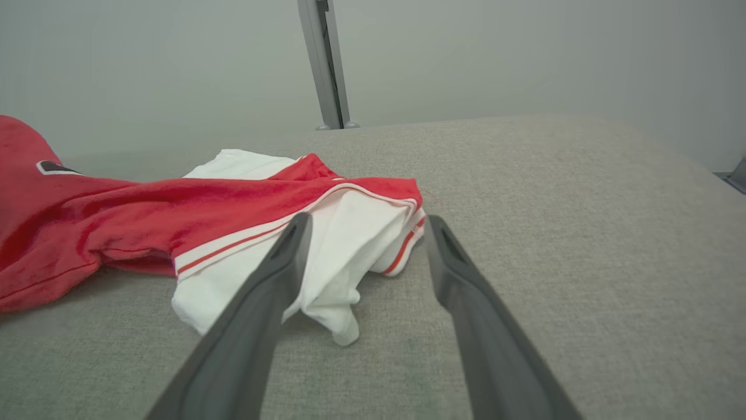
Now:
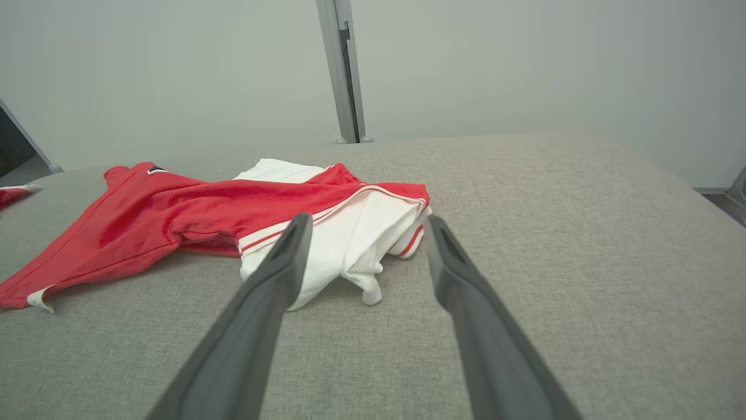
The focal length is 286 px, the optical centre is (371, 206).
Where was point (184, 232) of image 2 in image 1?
[104, 250]
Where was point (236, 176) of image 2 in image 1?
[189, 172]
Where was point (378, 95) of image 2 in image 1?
[362, 76]
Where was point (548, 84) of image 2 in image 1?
[547, 61]
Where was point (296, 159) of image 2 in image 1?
[265, 149]
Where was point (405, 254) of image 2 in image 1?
[391, 271]
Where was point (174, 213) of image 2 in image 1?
[92, 225]
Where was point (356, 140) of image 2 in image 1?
[340, 126]
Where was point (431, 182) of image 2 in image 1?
[422, 175]
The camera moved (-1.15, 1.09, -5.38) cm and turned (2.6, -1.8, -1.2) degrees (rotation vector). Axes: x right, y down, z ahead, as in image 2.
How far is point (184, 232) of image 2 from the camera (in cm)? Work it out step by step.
In image 1: (104, 250)
Lens distortion: too large to triangulate
Estimated depth ≈ 23.5 cm
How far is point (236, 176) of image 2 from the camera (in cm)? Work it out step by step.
In image 1: (189, 172)
Lens distortion: small
Without the rotation = (189, 172) rotated by (-2.6, 1.8, 1.2) degrees = (203, 182)
Parallax in x = 203 − 236 = -33 px
Pixels from centre = 203 − 371 = -168 px
Depth = (focal length × move right − pixels from centre × move ahead) / parallax = (286 × (-1.15) − (-168) × (-5.38)) / (-33) = (-328.9 − 903.84) / (-33) = -1232.74 / (-33) = 37.4 cm
